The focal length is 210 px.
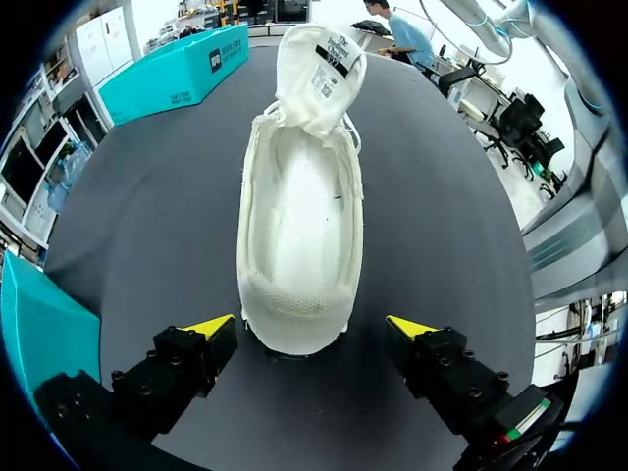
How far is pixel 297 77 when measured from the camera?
12.0cm

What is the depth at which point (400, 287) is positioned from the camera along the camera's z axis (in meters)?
0.192

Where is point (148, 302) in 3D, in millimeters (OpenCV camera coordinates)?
(-172, 66, 161)

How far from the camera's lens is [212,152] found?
0.247 meters

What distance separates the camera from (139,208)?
0.203 metres

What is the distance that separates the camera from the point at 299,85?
0.126m

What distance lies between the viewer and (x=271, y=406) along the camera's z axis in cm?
13.7

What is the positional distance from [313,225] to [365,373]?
5.64 inches

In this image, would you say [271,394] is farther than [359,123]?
No

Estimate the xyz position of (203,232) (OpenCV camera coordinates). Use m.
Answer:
(-0.115, -0.009, 0.199)

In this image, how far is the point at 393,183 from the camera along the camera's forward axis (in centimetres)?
24.7

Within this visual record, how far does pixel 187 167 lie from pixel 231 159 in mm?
65

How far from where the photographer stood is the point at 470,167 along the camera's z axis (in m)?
0.293

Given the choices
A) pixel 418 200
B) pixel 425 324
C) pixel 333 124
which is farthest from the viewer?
pixel 418 200

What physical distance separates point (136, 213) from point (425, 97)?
2.278 feet

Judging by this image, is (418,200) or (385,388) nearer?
(385,388)

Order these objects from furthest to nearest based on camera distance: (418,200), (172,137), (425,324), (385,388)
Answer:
(172,137) → (418,200) → (425,324) → (385,388)

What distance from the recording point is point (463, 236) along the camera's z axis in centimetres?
22.5

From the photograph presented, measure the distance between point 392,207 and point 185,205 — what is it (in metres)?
0.244

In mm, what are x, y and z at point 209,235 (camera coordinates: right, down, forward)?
(-107, -5, 198)

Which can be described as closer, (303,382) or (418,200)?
(303,382)

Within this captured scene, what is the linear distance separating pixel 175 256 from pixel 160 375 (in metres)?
0.175

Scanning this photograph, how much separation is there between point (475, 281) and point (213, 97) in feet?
1.822
